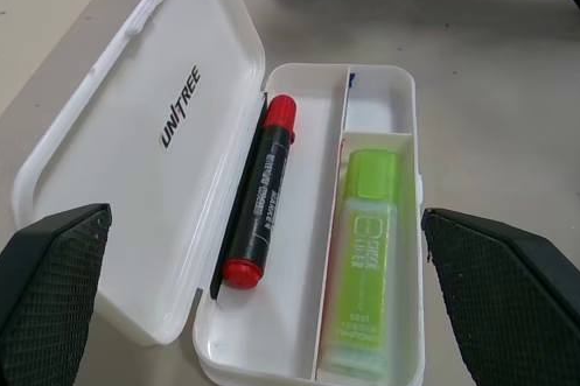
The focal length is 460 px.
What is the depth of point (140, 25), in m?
0.16
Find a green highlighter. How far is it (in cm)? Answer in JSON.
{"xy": [356, 345], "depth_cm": 16.3}
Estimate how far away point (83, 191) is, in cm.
14.6
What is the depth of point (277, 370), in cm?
16.8
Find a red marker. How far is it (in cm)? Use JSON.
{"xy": [242, 269], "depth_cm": 18.8}
